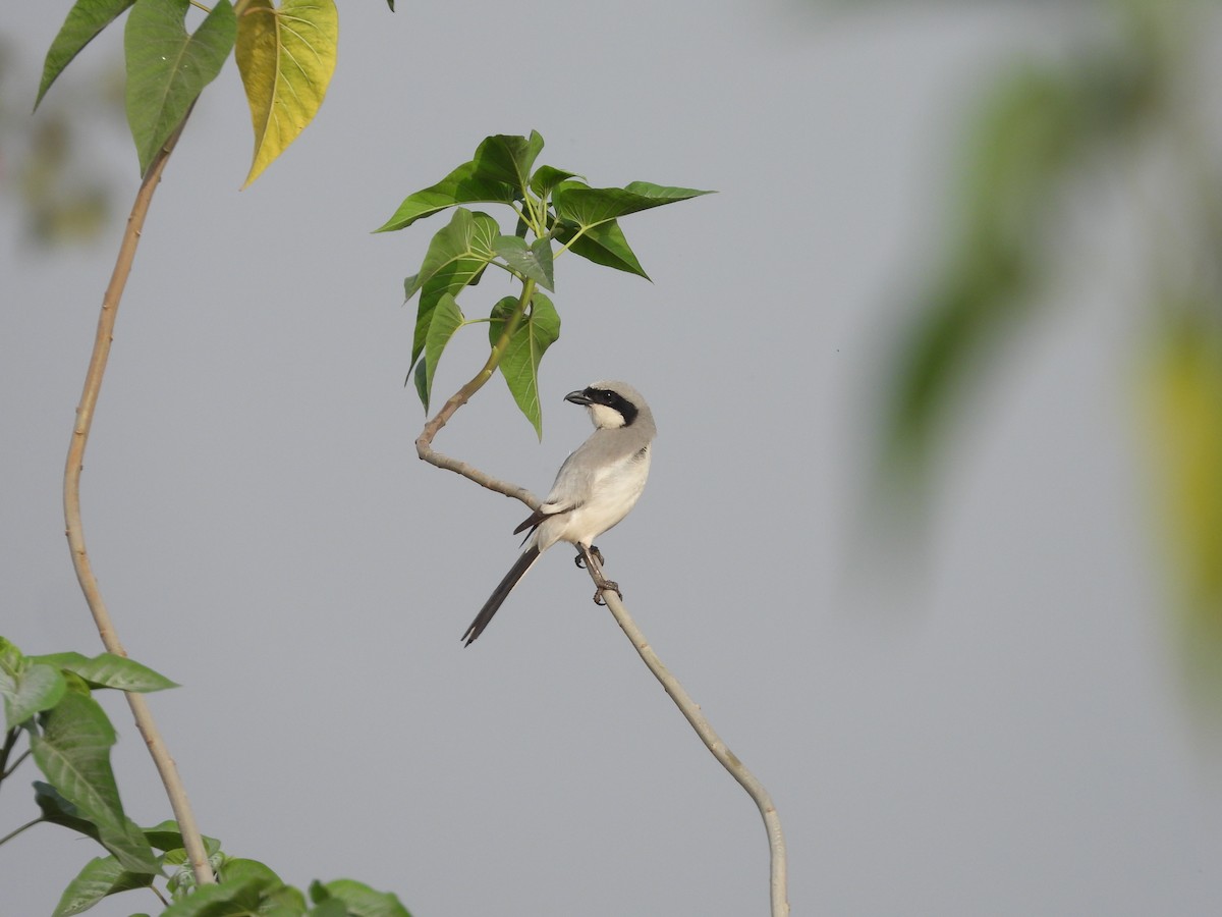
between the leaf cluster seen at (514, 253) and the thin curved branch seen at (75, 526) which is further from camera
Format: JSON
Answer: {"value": "leaf cluster"}
